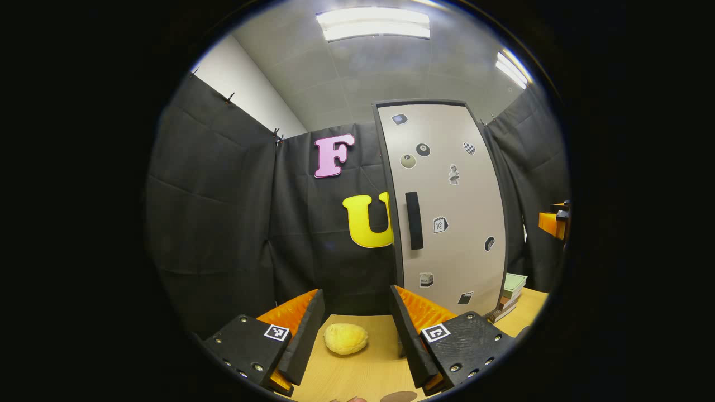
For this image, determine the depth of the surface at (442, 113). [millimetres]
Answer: 512 mm.
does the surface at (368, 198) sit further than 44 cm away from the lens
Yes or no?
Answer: Yes.
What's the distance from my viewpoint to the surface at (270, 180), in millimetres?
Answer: 1248 mm.
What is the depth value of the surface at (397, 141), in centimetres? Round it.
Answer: 52 cm.
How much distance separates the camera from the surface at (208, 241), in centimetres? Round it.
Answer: 66 cm.
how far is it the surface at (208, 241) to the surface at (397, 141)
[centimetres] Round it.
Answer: 102 cm.
